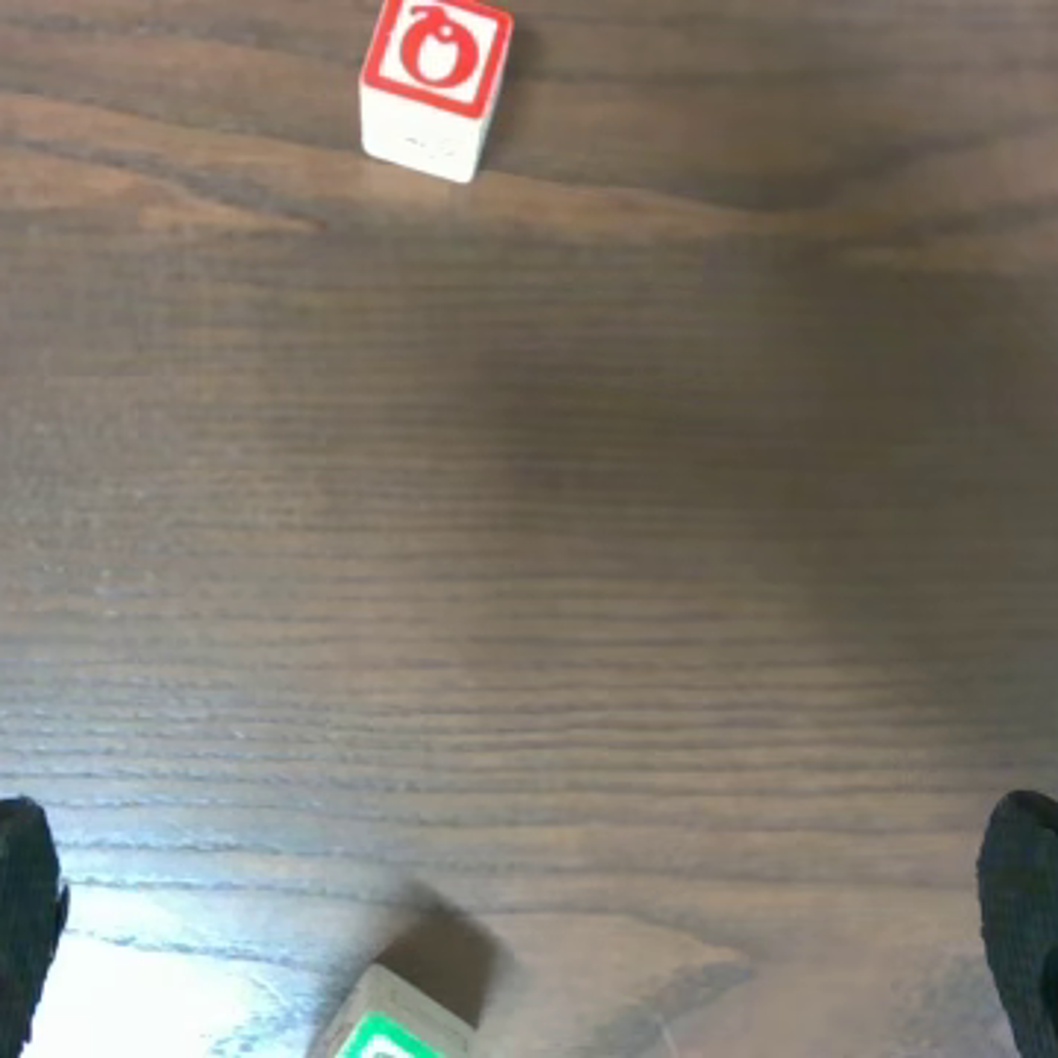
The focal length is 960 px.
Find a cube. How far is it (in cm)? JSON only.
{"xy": [445, 86], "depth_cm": 21.8}
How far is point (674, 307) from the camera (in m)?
0.25
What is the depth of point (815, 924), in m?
0.23
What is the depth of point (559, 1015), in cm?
22.2
